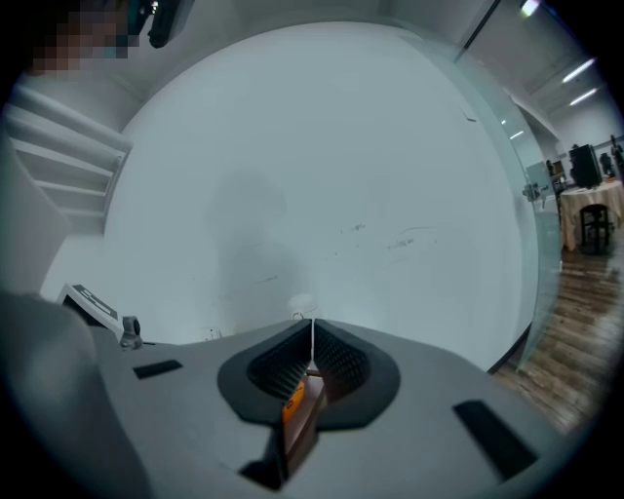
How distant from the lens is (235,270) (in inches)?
15.45

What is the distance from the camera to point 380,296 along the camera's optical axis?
369 mm

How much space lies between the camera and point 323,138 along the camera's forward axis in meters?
0.37

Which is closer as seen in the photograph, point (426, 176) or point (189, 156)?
point (426, 176)

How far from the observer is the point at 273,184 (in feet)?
1.25

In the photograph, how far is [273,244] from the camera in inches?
15.14

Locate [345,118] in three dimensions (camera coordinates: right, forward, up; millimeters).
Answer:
(101, 361, 401)

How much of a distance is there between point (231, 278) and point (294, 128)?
0.49m

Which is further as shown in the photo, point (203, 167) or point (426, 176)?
point (203, 167)

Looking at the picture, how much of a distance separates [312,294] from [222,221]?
33.4cm

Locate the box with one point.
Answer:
(303, 419)

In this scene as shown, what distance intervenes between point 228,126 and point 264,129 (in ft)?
0.49

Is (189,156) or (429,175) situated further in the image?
(189,156)

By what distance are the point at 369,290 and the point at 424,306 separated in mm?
192

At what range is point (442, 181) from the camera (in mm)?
346

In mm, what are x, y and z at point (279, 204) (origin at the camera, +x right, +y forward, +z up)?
(-91, 381, 118)

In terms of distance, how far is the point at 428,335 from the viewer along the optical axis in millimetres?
358

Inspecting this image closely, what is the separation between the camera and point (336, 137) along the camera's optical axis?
0.37 meters
